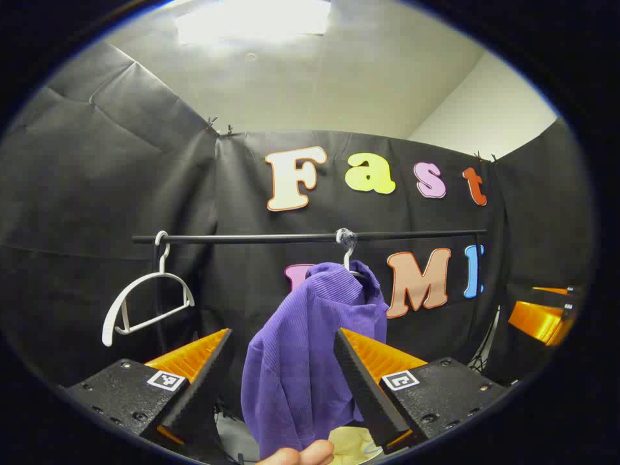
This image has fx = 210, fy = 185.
Prompt: Is it the point at x=386, y=377 or the black rail at x=312, y=238 that's farther from the camera? Return JSON.
Response: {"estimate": "black rail at x=312, y=238"}

Prompt: Which one's further back, the point at x=168, y=95 or the point at x=433, y=220? Return JSON.
Response: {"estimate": "point at x=433, y=220"}

Prompt: How distant is the point at x=216, y=136 from the black rail at x=312, y=238 (cm)? Return JSON.
Response: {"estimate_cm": 87.8}

